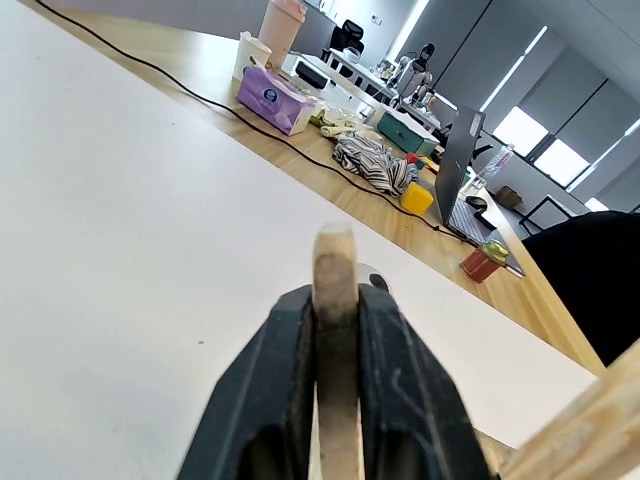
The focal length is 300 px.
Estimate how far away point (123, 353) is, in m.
0.173
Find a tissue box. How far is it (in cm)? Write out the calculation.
Location: (263, 92)
Edges: (262, 117), (285, 84)
Apparent size = √((285 − 262)² + (117 − 84)²) = 40 px
Real size ≈ 7.6 cm
Distance = focal length × real size / apparent size = 300 × 7.6 / 40 = 57.0 cm
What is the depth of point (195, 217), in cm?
28.4
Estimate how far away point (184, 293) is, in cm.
22.1
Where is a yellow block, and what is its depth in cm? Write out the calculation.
Location: (416, 200)
Edges: (405, 191), (427, 207)
Apparent size = √((427 − 405)² + (207 − 191)²) = 27 px
Real size ≈ 6.2 cm
Distance = focal length × real size / apparent size = 300 × 6.2 / 27 = 68.9 cm
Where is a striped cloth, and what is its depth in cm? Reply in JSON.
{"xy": [361, 155], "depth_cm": 67.4}
